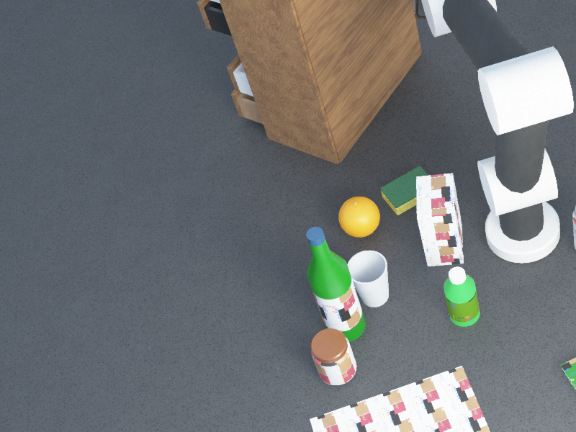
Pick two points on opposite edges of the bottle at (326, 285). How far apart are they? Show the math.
Real size ≈ 7.3 cm
Endpoints: (312, 290), (351, 277)
Size in pixels = sqrt((351 - 312)^2 + (290 - 277)^2) = 41 px
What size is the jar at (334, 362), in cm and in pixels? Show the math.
Real size ≈ 10.9 cm
Endpoints: (323, 330), (342, 384)
Size in pixels = sqrt((342 - 323)^2 + (384 - 330)^2) = 57 px
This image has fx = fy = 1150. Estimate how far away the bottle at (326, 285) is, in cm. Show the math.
Depth = focal length * real size / size in pixels = 1150 * 7.3 / 41 = 204.8 cm
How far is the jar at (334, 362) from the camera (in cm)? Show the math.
Depth = focal length * real size / size in pixels = 1150 * 10.9 / 57 = 219.9 cm
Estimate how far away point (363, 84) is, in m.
2.455
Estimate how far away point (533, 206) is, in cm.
214.0
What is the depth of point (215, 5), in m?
2.372
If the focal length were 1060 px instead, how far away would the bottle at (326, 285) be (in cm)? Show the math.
Depth = focal length * real size / size in pixels = 1060 * 7.3 / 41 = 188.7 cm
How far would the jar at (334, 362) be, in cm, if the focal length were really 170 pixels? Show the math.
Depth = focal length * real size / size in pixels = 170 * 10.9 / 57 = 32.5 cm
